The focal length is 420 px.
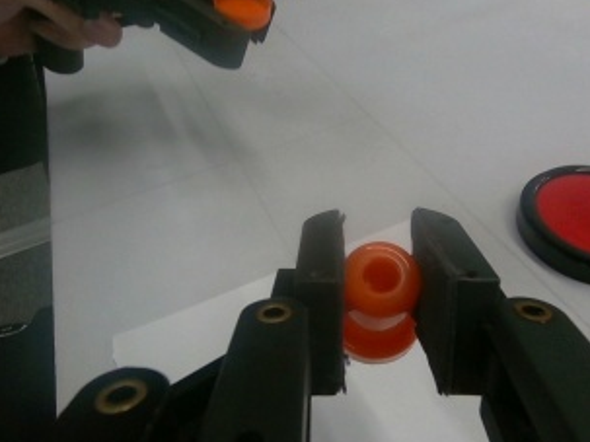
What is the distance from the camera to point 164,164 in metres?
0.270

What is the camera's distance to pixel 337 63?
1.097 ft

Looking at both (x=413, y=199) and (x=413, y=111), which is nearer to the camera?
(x=413, y=199)

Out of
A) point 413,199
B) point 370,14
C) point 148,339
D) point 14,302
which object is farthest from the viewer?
point 14,302

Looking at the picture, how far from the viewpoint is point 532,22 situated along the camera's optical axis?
350 millimetres

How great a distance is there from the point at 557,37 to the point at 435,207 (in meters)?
0.229

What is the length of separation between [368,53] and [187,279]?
0.785 feet

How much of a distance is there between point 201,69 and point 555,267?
29.6 cm

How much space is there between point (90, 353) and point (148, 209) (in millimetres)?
85

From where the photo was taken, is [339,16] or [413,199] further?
[339,16]

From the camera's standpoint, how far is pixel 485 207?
0.212 m

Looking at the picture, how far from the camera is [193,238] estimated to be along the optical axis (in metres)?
0.224

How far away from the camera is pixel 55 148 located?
0.970ft

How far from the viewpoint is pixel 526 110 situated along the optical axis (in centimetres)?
26.5

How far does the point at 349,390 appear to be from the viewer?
158 millimetres

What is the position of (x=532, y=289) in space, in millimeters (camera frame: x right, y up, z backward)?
(105, -30, -176)

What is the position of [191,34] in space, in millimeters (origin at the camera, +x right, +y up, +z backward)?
(-46, 84, -196)
